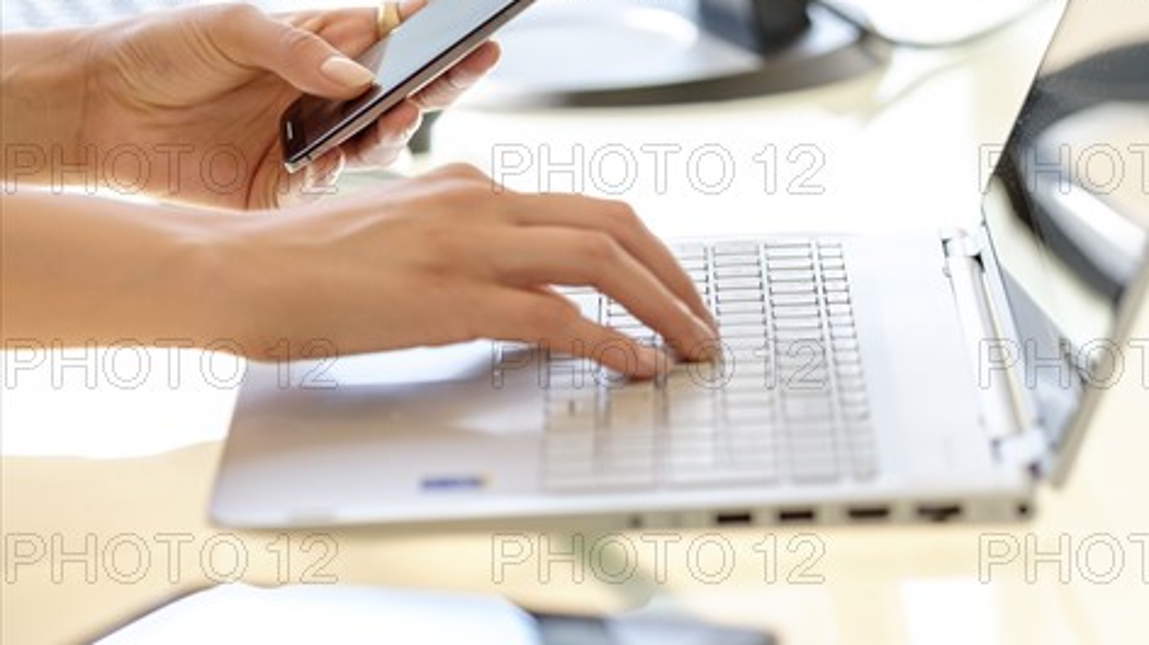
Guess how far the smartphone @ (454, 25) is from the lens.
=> approx. 116.9 centimetres
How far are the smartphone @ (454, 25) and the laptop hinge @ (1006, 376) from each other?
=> approx. 25.4 centimetres
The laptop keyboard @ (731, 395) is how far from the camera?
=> approx. 104.2 centimetres
